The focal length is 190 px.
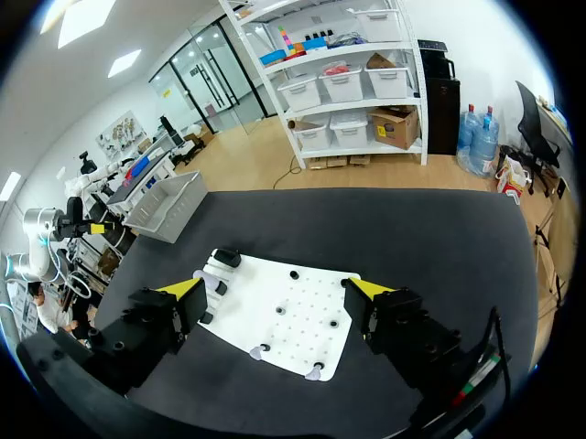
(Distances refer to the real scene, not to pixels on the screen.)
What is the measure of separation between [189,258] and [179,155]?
11.666 ft

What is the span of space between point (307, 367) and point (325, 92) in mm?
1685

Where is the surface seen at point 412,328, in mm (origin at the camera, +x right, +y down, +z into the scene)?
(47, 41, 48)

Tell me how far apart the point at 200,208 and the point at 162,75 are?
4655 millimetres

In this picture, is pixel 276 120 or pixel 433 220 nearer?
pixel 433 220

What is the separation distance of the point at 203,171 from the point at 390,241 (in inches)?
116.58

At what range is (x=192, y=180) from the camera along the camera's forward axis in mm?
537

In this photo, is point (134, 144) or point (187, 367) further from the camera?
point (134, 144)

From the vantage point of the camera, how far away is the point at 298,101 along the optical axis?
1.296 m

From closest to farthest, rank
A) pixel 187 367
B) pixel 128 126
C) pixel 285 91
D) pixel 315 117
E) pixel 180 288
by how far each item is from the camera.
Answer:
pixel 180 288, pixel 187 367, pixel 285 91, pixel 315 117, pixel 128 126

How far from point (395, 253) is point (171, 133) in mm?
4146

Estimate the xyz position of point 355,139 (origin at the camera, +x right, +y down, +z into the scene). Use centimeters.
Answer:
(60.5, -60.5, 142.4)

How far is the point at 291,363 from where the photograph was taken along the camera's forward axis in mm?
198

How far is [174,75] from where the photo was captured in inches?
117.24

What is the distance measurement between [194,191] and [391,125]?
4.634ft

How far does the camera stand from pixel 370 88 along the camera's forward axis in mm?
1198

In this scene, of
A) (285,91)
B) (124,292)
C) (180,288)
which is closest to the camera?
(180,288)

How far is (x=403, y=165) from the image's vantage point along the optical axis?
4.542 ft

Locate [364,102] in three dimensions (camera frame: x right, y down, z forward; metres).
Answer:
(0.593, -0.790, 1.129)

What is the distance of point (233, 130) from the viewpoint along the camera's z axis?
3.730 metres

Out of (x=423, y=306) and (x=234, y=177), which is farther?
(x=234, y=177)

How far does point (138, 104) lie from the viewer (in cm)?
302.2

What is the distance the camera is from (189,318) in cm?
7.8
